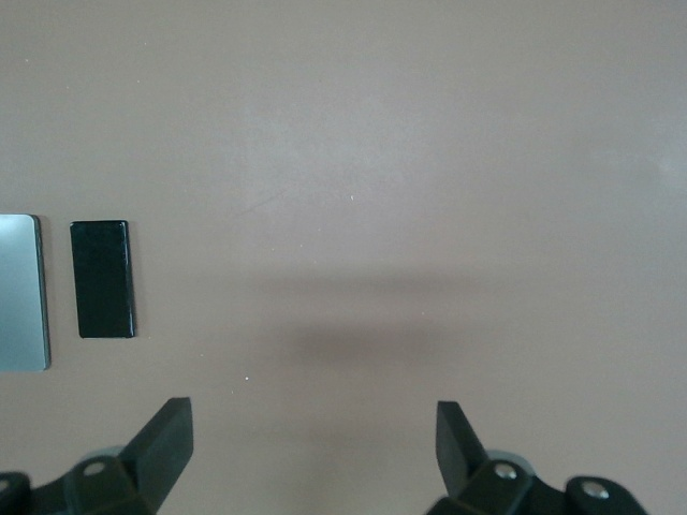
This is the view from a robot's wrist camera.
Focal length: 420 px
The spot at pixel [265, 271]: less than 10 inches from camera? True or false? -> false
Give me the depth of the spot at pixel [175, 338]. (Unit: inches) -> around 22.1 inches
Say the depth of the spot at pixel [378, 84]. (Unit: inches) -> around 20.6 inches
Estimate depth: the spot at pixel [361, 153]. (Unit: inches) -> around 21.0 inches
